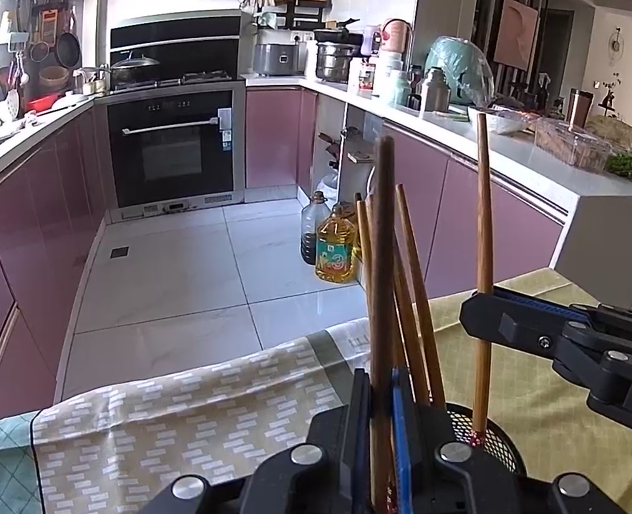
[request] Work out how far the spot at (64, 397) is from the camera's viewpoint. In centimetres, please. Reply in plain English.
[reply] The distance between the camera and the spot at (64, 397) comes out to 110.3 cm.
[request] Camera-to-spot at (613, 474) range? In centimetres, please. Reply in plain English.
[reply] The spot at (613, 474) appears at a camera distance of 21.2 cm.
[request] Which has the larger distance to the camera, the spot at (286, 30) or the spot at (326, 74)? Reply in plain English.
[reply] Of the spot at (286, 30) and the spot at (326, 74), the more distant from the viewpoint is the spot at (286, 30).
[request] Give me the depth of the spot at (454, 210). In centimetres, please. Reply in plain English.
[reply] The z-distance from the camera to the spot at (454, 210) is 98.4 cm.
[request] which is deeper the spot at (404, 110) or the spot at (163, 387)
Reply in plain English.
[reply] Given the spot at (404, 110) and the spot at (163, 387), the farther one from the lens is the spot at (404, 110).
[request] Please estimate how far the spot at (404, 110) lies from the spot at (326, 74). In centimetres, please. Reply in plain English.
[reply] distance from the spot at (404, 110) to the spot at (326, 74) is roughly 100.2 cm
[request] What is the direct line distance between the spot at (286, 30) and the spot at (613, 474)? In centimetres, please. Reply in plain English.
[reply] In the real scene, the spot at (286, 30) and the spot at (613, 474) are separated by 287.9 cm, point to point.
